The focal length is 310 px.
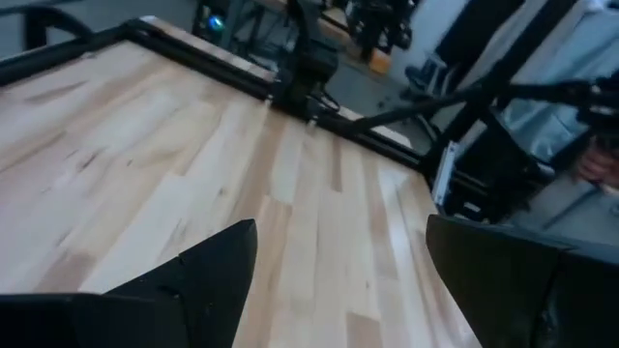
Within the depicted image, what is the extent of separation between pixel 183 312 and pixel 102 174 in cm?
39.8

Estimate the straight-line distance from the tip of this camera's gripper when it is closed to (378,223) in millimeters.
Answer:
488

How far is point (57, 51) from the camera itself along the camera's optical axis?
491 mm

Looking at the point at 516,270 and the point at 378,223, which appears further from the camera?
the point at 378,223

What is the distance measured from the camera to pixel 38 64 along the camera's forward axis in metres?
0.46

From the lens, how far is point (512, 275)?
6.5cm

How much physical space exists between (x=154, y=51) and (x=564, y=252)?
80.2 cm

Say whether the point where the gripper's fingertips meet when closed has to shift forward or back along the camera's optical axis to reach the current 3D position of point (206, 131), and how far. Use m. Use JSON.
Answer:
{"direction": "forward", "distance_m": 0.442}

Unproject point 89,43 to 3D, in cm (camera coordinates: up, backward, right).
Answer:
(23.9, -55.0, -39.6)

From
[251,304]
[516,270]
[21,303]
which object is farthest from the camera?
[251,304]

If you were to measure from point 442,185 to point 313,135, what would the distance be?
0.33 metres

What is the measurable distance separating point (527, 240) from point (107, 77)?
2.108 feet

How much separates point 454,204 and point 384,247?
427mm

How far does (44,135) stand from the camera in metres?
0.39

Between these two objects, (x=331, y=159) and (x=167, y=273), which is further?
(x=331, y=159)

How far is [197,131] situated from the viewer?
1.768 feet

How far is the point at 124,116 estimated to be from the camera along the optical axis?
1.584 ft

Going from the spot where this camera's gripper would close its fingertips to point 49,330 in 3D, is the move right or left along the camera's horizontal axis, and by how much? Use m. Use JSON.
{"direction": "left", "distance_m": 0.043}

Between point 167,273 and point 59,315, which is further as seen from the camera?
point 167,273

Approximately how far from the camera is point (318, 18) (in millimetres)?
547

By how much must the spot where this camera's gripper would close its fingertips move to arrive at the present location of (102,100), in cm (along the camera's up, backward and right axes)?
(14.1, -37.6, -33.9)

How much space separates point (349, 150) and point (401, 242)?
11.02 inches

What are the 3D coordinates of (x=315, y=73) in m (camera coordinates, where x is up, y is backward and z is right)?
(0.226, -0.682, 0.008)

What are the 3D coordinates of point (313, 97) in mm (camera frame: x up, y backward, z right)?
(187, -725, 4)

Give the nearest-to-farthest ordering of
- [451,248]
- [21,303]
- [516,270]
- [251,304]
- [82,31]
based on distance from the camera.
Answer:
[21,303]
[516,270]
[451,248]
[251,304]
[82,31]

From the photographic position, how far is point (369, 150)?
32.34 inches

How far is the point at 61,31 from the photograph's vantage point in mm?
529
